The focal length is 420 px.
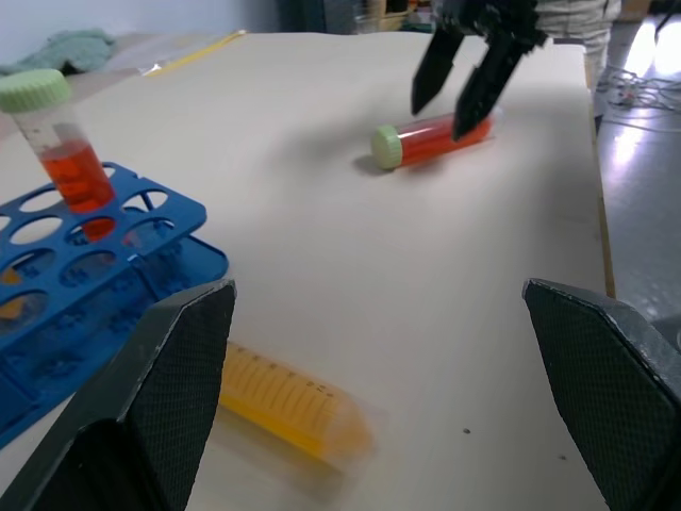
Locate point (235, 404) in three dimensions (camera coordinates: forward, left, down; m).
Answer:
(0.178, 0.045, 0.063)

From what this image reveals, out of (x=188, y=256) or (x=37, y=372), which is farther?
(x=188, y=256)

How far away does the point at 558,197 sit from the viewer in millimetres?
298

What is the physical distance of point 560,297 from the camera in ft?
0.279

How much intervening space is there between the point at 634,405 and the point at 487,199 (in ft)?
0.837

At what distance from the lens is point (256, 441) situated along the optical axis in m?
0.179

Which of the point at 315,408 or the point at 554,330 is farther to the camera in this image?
the point at 315,408

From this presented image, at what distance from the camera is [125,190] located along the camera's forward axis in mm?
270

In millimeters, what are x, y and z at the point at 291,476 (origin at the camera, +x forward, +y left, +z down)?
(168, 20, 89)

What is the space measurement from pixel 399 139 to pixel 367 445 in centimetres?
23.5

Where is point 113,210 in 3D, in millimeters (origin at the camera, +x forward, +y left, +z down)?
(253, 137, -27)

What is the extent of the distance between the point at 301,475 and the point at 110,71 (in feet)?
2.381

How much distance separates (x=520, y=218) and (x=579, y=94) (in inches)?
9.61

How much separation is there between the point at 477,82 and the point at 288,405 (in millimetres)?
247

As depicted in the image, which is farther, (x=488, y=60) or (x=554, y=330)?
(x=488, y=60)

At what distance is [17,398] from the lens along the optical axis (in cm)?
19.3

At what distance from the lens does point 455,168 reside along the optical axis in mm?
340

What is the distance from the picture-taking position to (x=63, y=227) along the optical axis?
0.242 meters

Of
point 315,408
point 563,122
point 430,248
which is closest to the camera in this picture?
point 315,408

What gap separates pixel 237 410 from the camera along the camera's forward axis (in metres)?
0.179

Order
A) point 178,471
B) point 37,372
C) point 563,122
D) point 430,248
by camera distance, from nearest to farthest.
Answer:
point 178,471, point 37,372, point 430,248, point 563,122

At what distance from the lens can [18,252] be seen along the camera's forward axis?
8.95 inches

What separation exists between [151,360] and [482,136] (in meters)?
0.359
